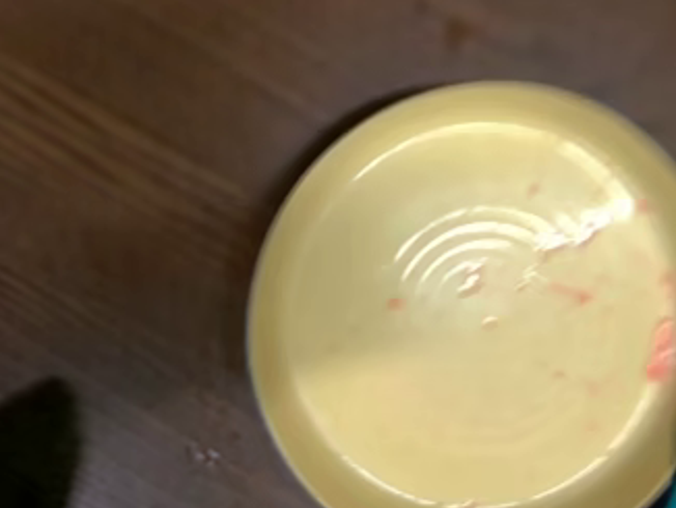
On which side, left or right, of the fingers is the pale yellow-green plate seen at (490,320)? Right.
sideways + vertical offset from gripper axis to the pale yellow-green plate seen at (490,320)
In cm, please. 4.3 centimetres to the right / 10.1 centimetres down.
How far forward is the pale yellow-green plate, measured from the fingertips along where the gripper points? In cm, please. 15.0 centimetres.
